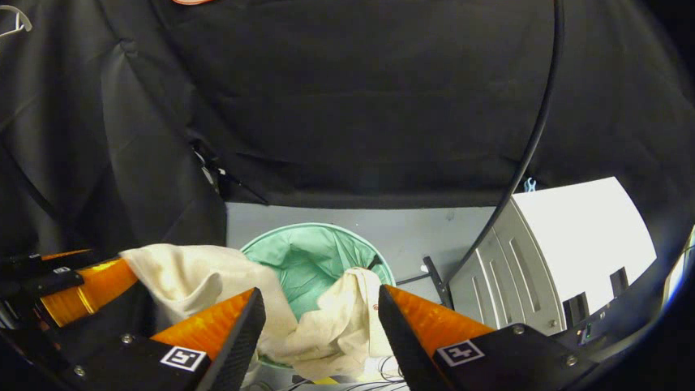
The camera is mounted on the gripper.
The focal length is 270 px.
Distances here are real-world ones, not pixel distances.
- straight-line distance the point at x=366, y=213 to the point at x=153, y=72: 106 cm.
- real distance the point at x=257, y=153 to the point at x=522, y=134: 106 cm.
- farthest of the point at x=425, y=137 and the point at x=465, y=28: The point at x=425, y=137.
